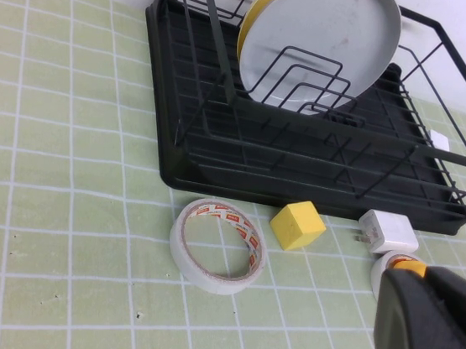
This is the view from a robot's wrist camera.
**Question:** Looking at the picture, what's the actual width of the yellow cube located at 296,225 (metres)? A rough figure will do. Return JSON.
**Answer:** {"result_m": 0.05}

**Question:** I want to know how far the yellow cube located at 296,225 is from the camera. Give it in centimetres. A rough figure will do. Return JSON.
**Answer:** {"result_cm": 51}

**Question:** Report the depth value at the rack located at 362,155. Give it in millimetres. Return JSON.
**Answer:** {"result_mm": 677}

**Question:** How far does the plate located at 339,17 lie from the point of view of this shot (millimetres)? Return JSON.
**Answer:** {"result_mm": 596}

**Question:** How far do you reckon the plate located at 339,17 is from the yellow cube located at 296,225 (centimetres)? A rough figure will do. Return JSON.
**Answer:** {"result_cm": 26}

